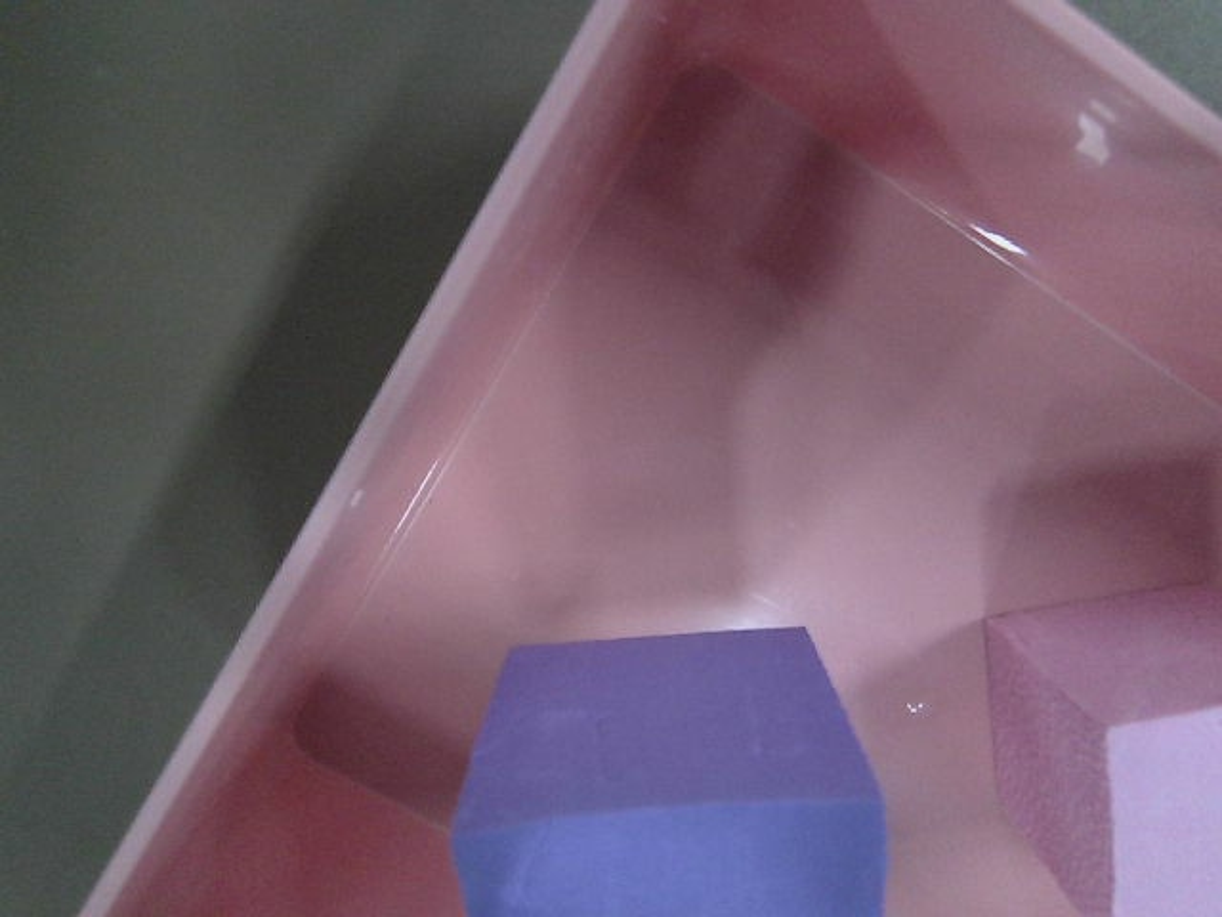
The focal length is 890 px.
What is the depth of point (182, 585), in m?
0.25
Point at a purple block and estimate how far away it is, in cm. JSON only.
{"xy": [669, 772], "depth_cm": 12.3}
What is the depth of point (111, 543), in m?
0.25
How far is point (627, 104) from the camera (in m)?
0.19
